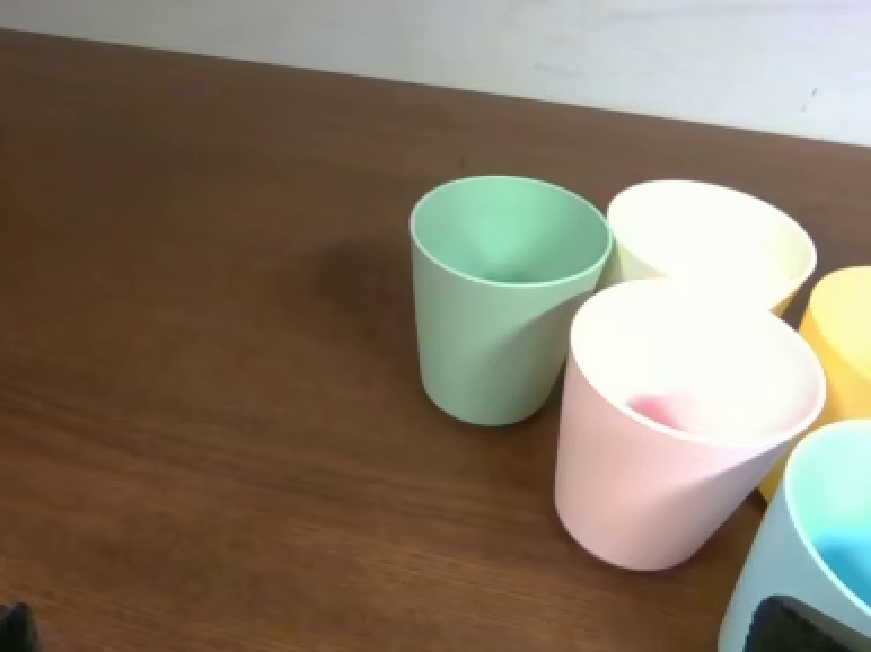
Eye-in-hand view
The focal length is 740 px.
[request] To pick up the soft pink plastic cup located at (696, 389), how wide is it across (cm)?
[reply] Roughly 9.8cm.
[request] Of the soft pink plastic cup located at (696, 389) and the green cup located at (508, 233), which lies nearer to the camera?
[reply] the soft pink plastic cup
